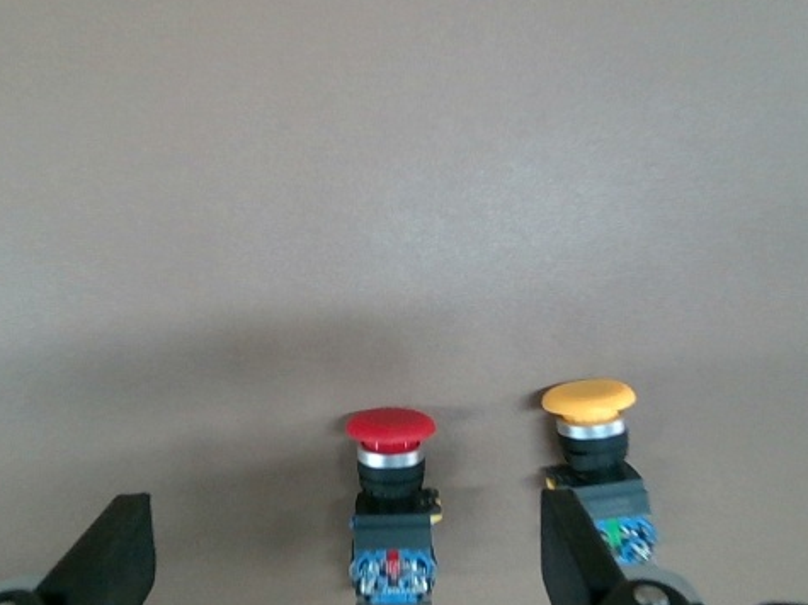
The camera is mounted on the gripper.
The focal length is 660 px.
The distance from the camera to the yellow-orange-capped button is 274 mm.
At full length, the yellow-orange-capped button measures close to 37 mm.
The red cap sits 274 mm from the camera.
